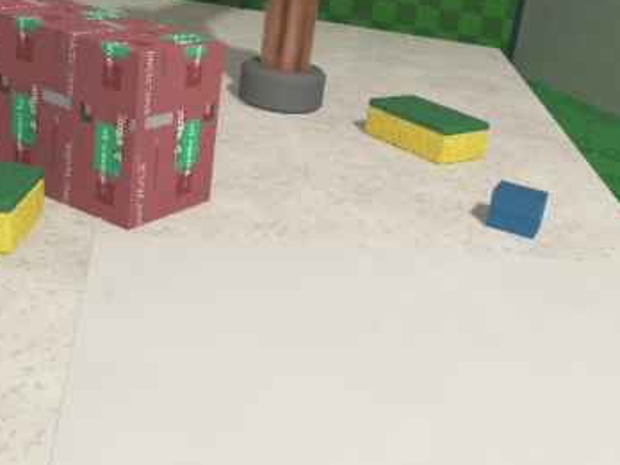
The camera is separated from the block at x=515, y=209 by 55 cm.
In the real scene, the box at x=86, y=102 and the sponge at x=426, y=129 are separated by 29 cm, point to point.
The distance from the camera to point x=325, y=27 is 120 cm.
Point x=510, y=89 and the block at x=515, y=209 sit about 47 cm from each other.
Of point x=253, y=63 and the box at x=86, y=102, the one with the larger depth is point x=253, y=63.
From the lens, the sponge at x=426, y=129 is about 67 cm away.
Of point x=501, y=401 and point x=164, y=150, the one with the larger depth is point x=164, y=150.
